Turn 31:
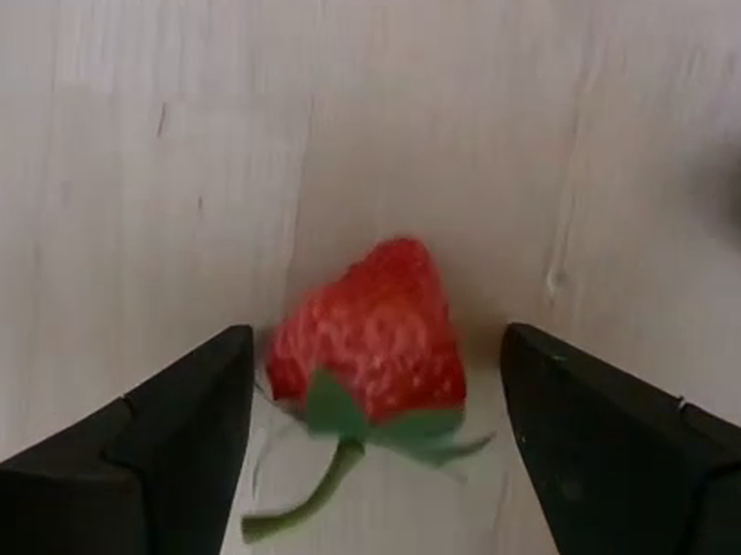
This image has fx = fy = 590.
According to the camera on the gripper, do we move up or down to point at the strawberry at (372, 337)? Up
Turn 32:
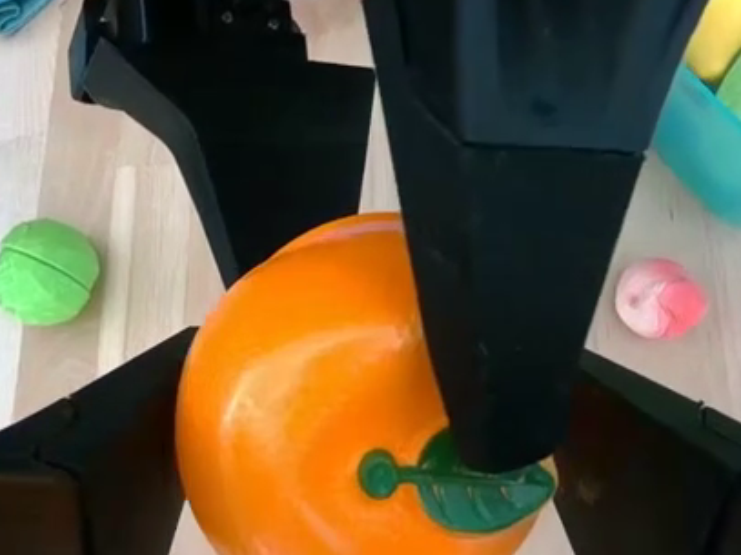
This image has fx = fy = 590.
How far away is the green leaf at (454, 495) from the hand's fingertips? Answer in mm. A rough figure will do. About 36 millimeters
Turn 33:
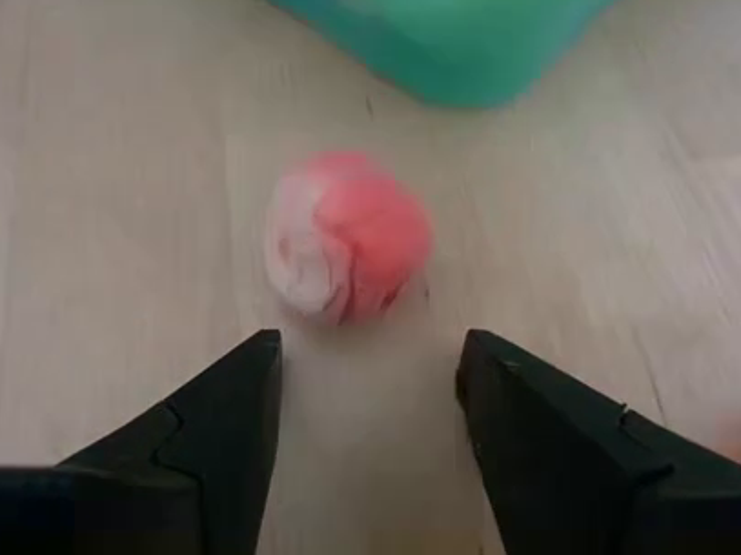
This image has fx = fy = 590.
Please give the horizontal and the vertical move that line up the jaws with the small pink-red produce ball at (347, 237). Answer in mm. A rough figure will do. Left: 5 millimeters / up: 24 millimeters
